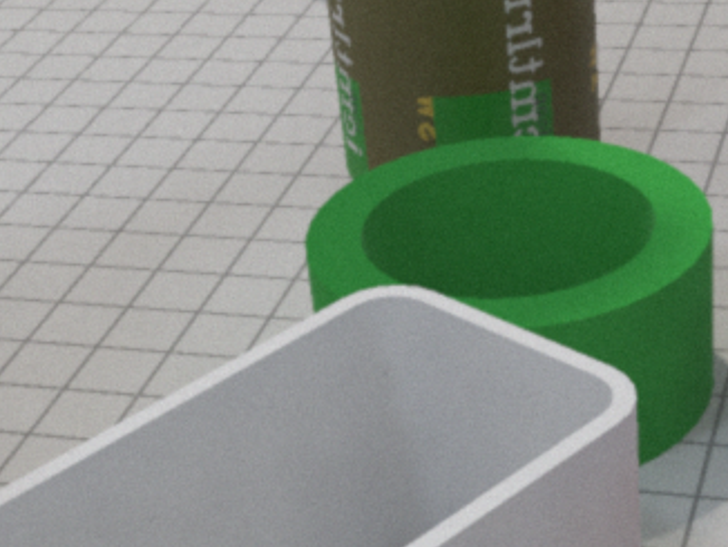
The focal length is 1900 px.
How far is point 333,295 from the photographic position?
47.0 centimetres

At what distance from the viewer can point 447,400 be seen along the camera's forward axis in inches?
16.23

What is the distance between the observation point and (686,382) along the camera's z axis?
1.563 feet

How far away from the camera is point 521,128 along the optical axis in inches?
22.85

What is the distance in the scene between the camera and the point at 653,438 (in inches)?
18.61

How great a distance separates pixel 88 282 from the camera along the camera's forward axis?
23.15 inches

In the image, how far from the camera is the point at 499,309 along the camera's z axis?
1.489 ft

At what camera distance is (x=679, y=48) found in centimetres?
70.0
